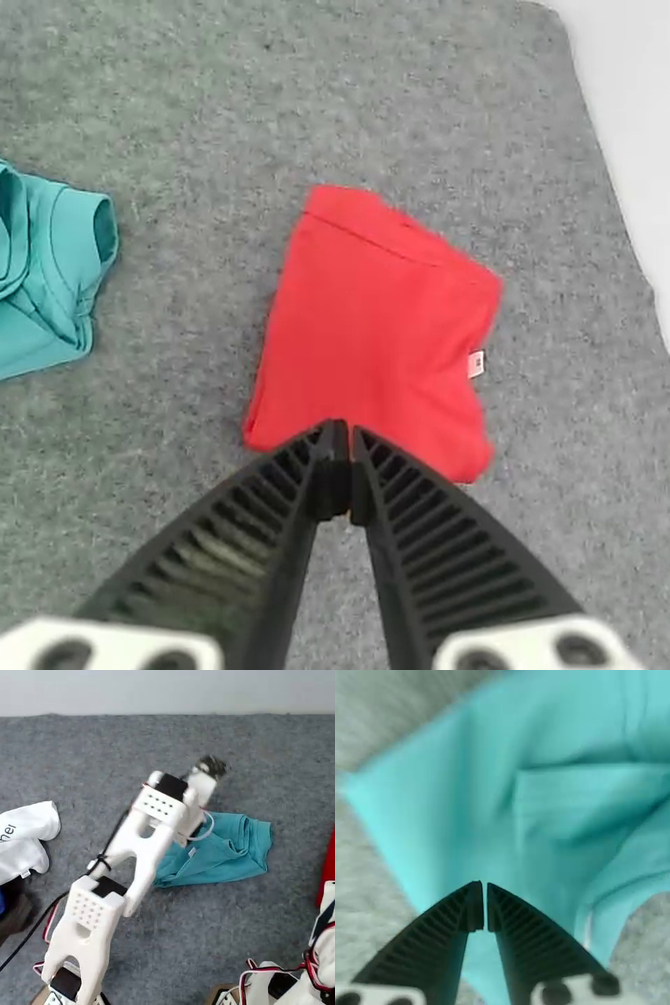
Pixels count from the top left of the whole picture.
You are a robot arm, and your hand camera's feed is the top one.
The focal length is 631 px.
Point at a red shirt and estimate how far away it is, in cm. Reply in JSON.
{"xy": [374, 335], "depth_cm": 35.3}
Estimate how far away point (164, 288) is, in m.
0.35
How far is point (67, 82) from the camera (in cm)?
36.6
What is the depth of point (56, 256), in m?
0.31
